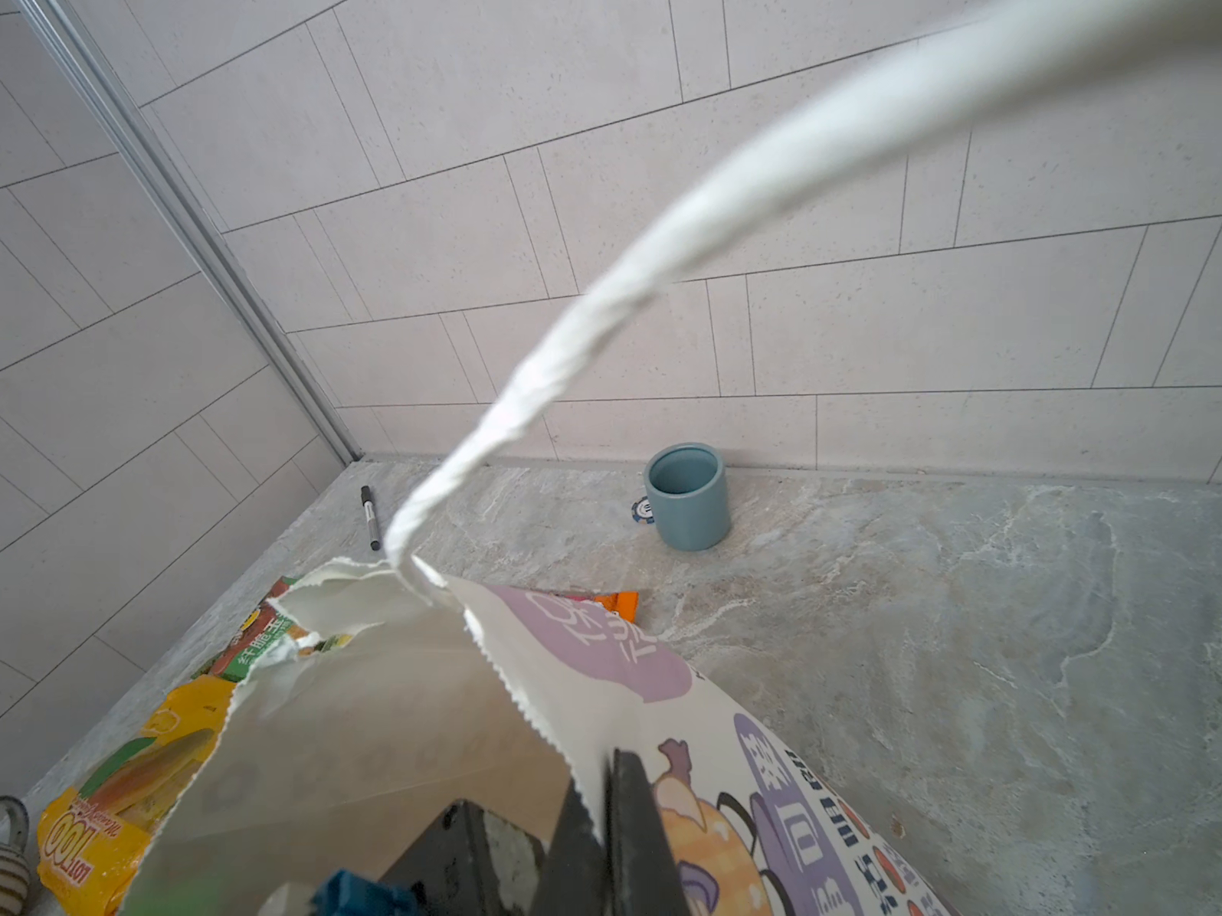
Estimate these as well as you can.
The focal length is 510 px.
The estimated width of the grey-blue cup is 71 mm.
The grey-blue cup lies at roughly 518 mm from the camera.
